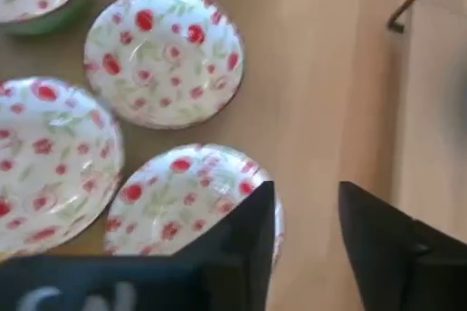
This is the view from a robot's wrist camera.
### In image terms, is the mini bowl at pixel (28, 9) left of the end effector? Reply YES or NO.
YES

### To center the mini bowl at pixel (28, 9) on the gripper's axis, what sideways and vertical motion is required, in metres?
0.242 metres to the left, 0.081 metres up

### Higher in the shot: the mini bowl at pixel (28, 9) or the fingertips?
the mini bowl at pixel (28, 9)

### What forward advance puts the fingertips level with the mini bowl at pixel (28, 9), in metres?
0.207 metres

